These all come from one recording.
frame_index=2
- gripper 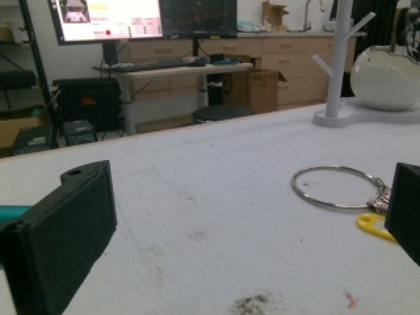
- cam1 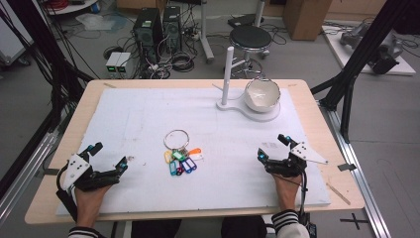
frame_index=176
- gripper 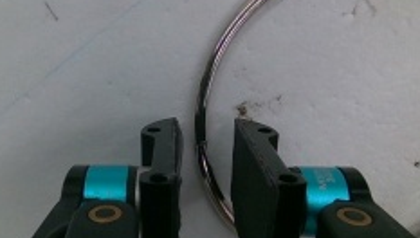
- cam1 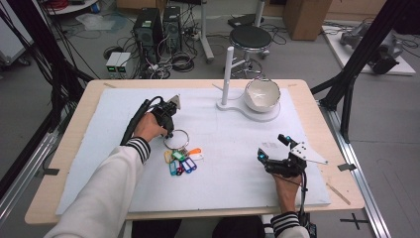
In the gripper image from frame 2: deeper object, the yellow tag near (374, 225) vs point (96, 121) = point (96, 121)
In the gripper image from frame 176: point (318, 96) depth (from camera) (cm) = 11.1
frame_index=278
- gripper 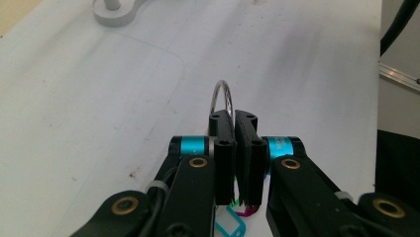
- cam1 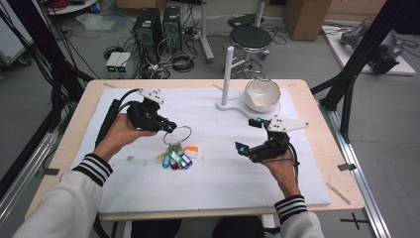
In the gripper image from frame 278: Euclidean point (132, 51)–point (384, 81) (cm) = 138.2
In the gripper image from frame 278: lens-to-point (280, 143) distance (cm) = 8.3
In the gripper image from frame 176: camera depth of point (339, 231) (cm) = 6.3
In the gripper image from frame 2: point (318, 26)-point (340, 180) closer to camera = point (340, 180)
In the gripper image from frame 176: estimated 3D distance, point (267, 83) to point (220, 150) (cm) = 2.2
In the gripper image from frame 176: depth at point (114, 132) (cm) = 10.8
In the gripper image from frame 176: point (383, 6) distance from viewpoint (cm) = 10.7
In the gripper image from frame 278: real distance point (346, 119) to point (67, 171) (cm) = 34.2
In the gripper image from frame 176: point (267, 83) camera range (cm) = 10.9
